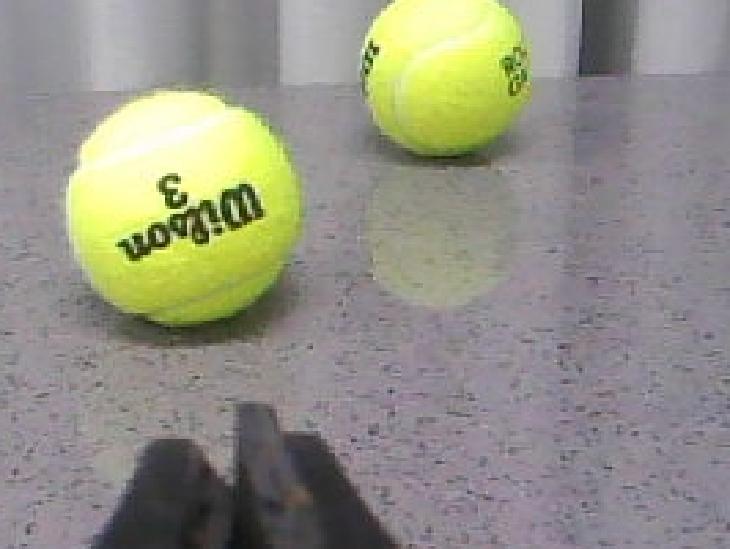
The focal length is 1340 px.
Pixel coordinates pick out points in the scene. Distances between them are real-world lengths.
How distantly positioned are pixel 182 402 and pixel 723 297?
6.70 inches

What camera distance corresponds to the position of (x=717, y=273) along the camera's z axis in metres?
0.437

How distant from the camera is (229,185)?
1.200 feet

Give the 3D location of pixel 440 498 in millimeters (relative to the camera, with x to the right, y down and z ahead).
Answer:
(17, 50, 311)

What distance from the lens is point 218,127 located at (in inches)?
14.69

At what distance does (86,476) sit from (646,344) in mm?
163

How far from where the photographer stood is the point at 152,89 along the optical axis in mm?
662

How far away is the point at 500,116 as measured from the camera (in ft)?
1.745

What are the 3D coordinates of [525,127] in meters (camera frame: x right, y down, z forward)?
(0.069, -0.064, 0.593)

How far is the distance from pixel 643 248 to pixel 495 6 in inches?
5.15

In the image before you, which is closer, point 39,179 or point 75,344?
point 75,344

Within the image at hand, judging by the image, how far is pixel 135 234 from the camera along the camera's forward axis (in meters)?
0.362

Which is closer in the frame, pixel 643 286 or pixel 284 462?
pixel 284 462

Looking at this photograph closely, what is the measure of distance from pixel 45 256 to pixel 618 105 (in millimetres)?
295

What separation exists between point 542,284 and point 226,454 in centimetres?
14.0

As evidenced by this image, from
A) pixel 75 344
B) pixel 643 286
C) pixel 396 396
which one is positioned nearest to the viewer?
pixel 396 396

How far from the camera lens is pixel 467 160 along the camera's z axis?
54.7cm

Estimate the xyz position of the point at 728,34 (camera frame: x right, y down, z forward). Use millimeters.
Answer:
(179, -120, 688)

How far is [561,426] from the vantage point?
0.343 metres

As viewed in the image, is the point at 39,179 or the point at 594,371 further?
the point at 39,179

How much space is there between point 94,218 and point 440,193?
0.580ft

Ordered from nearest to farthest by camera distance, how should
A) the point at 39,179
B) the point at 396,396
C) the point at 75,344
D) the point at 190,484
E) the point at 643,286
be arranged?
the point at 190,484 → the point at 396,396 → the point at 75,344 → the point at 643,286 → the point at 39,179

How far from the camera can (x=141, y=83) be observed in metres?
0.658
